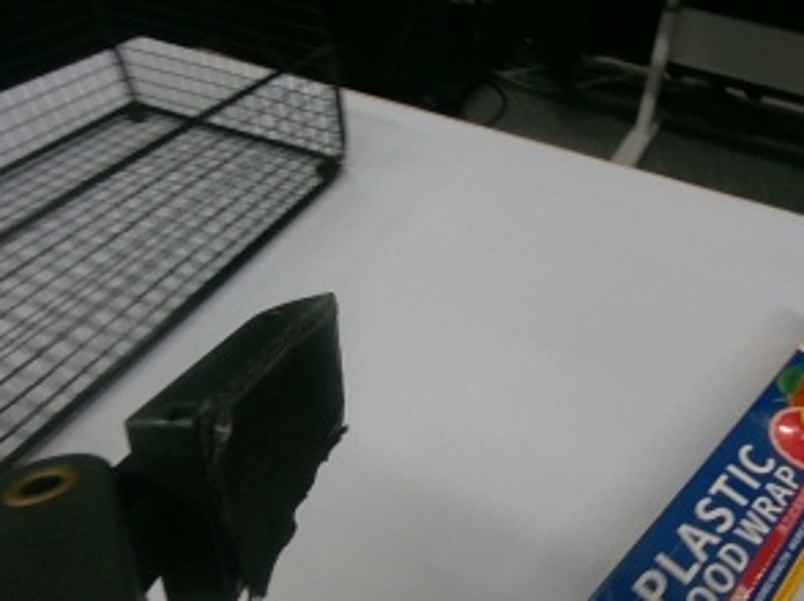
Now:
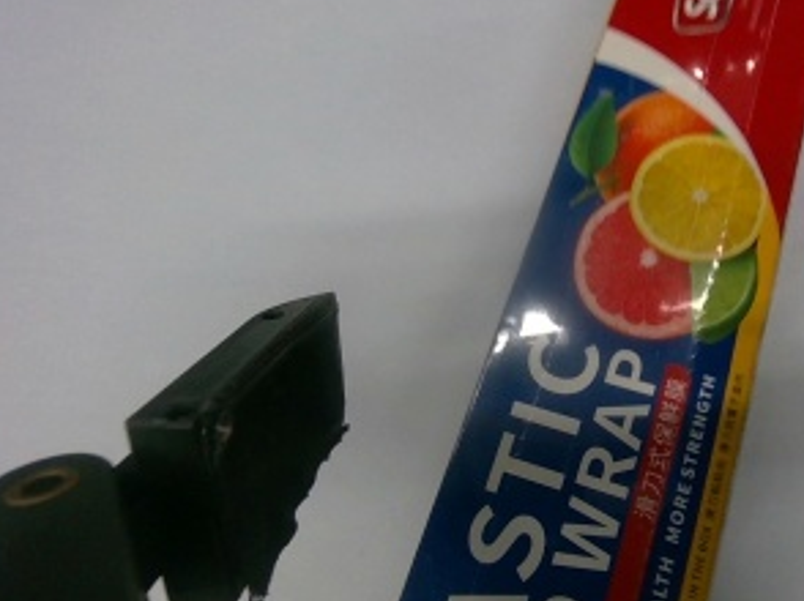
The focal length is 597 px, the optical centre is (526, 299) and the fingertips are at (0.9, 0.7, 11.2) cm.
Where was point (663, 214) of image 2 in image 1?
out of view
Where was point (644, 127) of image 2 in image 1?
out of view
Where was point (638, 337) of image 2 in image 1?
[795, 465]
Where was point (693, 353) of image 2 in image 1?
out of view
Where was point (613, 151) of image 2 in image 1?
[800, 388]
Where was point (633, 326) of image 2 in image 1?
[793, 459]
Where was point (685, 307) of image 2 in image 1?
out of view
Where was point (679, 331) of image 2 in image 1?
out of view
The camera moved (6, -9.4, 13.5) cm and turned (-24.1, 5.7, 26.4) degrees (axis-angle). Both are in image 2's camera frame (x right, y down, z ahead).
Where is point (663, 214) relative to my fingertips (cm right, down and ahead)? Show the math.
Same point in image 1: out of view, so can't triangulate
Estimated depth ≈ 13.2 cm
Right of the camera = (x − centre x) × depth ÷ focal length = (663 − 526) × 13.2 ÷ 597 = 3.0 cm
Down from the camera = (y − centre y) × depth ÷ focal length = (214 − 299) × 13.2 ÷ 597 = -1.9 cm
From the fingertips = (right, down, depth) − fingertips = (3.0, -1.9, 13.2) − (0.9, 0.7, 11.2) = (2.1, -2.6, 2.0) cm
Between the fingers? no
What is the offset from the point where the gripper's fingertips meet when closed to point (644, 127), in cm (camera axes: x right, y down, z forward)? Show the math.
Same point in image 1: out of view, so can't triangulate
Estimated depth ≈ 14.1 cm
Right of the camera = (x − centre x) × depth ÷ focal length = (644 − 526) × 14.1 ÷ 597 = 2.8 cm
Down from the camera = (y − centre y) × depth ÷ focal length = (127 − 299) × 14.1 ÷ 597 = -4.1 cm
From the fingertips = (right, down, depth) − fingertips = (2.8, -4.1, 14.1) − (0.9, 0.7, 11.2) = (1.9, -4.8, 2.9) cm
Between the fingers? no
